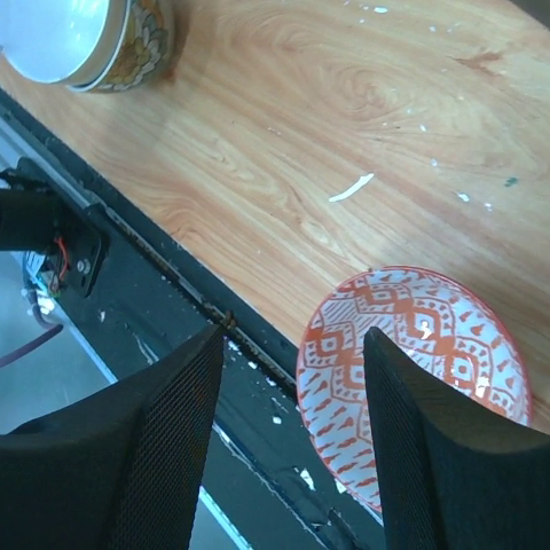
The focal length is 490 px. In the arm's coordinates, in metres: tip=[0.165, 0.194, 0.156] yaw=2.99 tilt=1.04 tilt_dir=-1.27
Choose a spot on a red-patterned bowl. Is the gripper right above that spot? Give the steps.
Red-patterned bowl: pixel (406, 300)
Where the gripper would land: (449, 315)
Error right in the picture ≈ -0.021 m
Error up in the picture ≈ 0.007 m
Picture right, in the arm's axes = (cos(yaw), sin(yaw)) = (cos(2.99), sin(2.99)) = (-0.989, 0.151)
Picture up, in the arm's axes = (-sin(yaw), cos(yaw)) = (-0.151, -0.989)
Move = error right × picture right + error up × picture up = -0.021 × (-0.989, 0.151) + 0.007 × (-0.151, -0.989) = (0.020, -0.010) m
Target = tip + move = (0.165, 0.194) + (0.020, -0.010) = (0.185, 0.184) m
Distance to move = √(0.020² + (-0.010)²) = 0.022 m
Lined up (within 0.02 m)? 0.022 ≥ 0.02, so no
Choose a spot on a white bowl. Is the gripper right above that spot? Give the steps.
White bowl: pixel (57, 34)
Where the gripper would land: (449, 315)
Error right in the picture ≈ -0.278 m
Error up in the picture ≈ 0.201 m
Picture right, in the arm's axes = (cos(yaw), sin(yaw)) = (cos(2.99), sin(2.99)) = (-0.989, 0.151)
Picture up, in the arm's axes = (-sin(yaw), cos(yaw)) = (-0.151, -0.989)
Move = error right × picture right + error up × picture up = -0.278 × (-0.989, 0.151) + 0.201 × (-0.151, -0.989) = (0.245, -0.241) m
Target = tip + move = (0.165, 0.194) + (0.245, -0.241) = (0.410, -0.047) m
Distance to move = √(0.245² + (-0.241)²) = 0.344 m
Lined up (within 0.02 m)? 0.344 ≥ 0.02, so no
